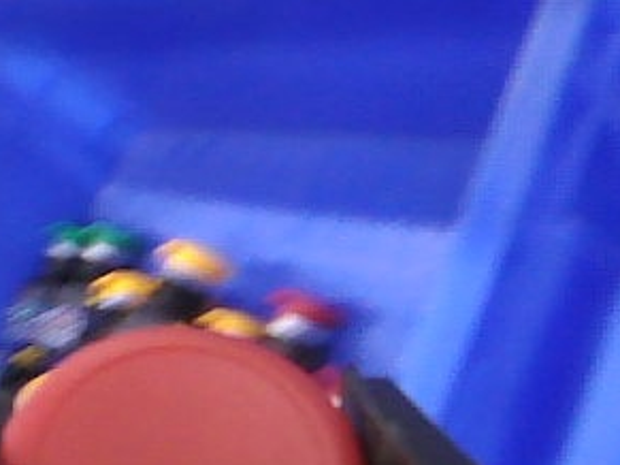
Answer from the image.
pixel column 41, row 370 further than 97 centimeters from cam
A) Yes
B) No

B) No

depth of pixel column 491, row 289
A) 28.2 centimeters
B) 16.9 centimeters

A) 28.2 centimeters

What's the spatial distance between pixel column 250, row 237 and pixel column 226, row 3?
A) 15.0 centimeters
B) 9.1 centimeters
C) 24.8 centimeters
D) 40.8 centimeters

A) 15.0 centimeters

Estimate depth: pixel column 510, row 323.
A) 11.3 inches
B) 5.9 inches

A) 11.3 inches

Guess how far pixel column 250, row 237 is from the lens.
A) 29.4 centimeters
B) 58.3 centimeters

B) 58.3 centimeters

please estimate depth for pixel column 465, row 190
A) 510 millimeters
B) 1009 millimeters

A) 510 millimeters

